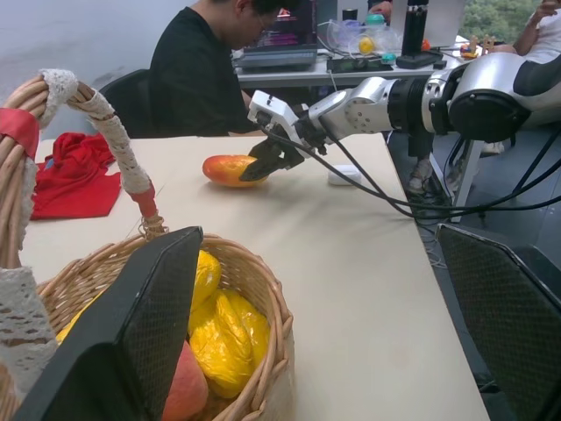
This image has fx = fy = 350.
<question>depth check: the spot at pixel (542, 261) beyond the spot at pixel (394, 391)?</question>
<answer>No</answer>
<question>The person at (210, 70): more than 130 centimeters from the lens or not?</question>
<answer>No</answer>
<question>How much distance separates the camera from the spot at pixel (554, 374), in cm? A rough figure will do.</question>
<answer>6 centimeters</answer>
